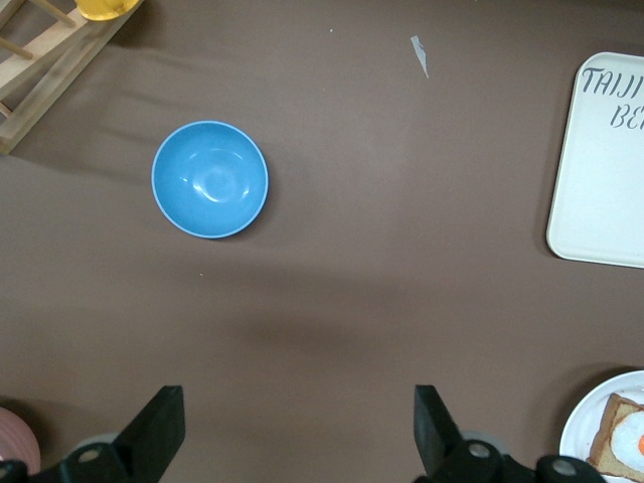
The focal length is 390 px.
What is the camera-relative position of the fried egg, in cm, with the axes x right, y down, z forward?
(41.0, 26.4, 52.6)
